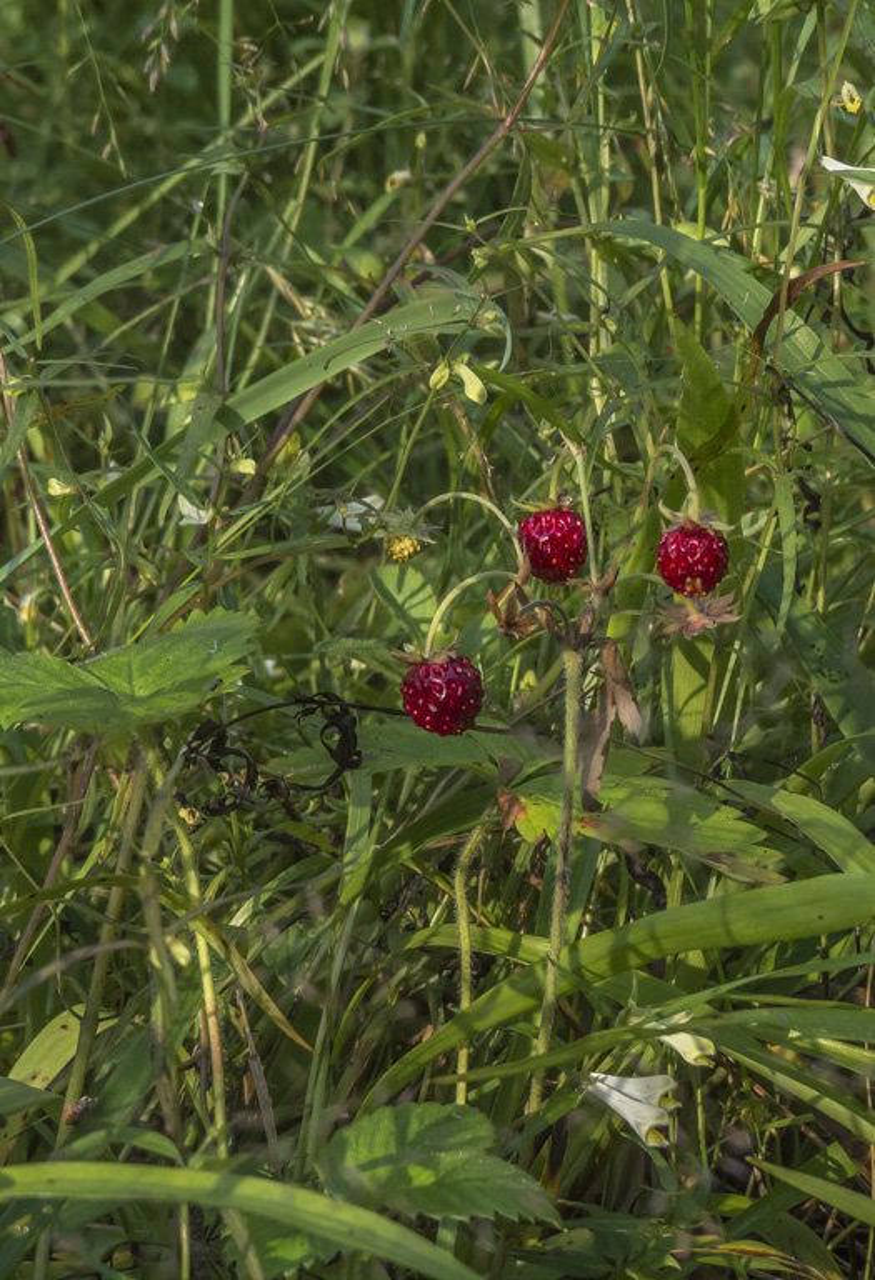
In camera coordinates, the thin green stem @ (562, 862) has a depth of 0.285 metres.
The range from the camera to the wild strawberry @ (442, 694) is 0.299 metres.
The camera is separated from the surface at (402, 752) by 0.325 metres.
